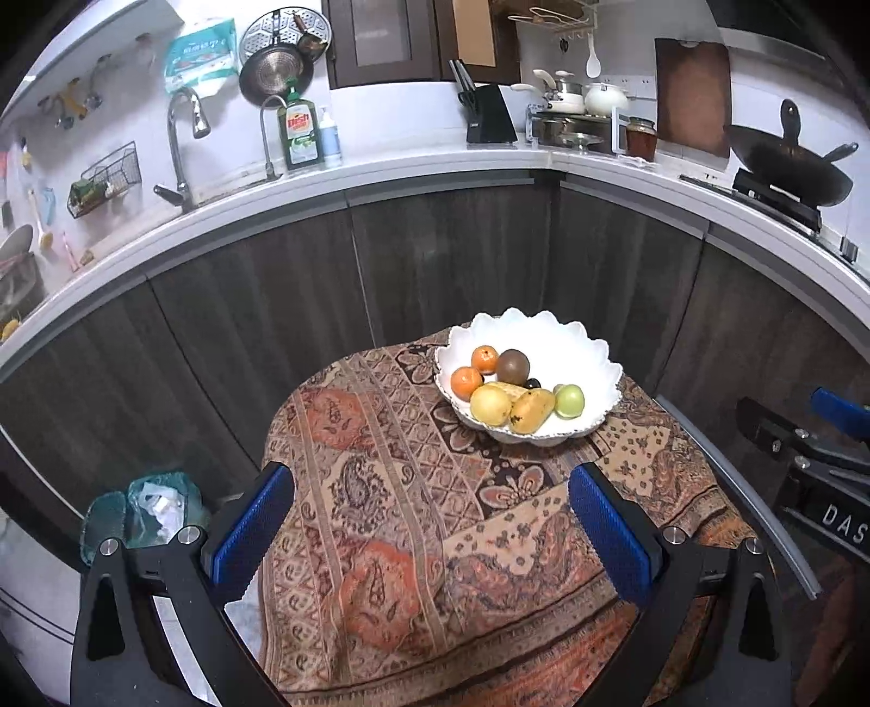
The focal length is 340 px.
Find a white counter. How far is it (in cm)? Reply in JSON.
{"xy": [412, 169], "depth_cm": 50.3}
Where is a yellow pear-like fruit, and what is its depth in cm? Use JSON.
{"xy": [490, 404], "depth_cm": 43.6}
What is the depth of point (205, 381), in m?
0.589
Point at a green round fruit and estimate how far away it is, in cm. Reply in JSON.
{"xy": [569, 401], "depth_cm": 43.9}
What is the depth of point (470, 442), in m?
0.454
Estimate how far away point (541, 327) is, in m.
0.565
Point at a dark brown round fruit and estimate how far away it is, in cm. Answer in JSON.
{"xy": [514, 366], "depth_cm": 48.9}
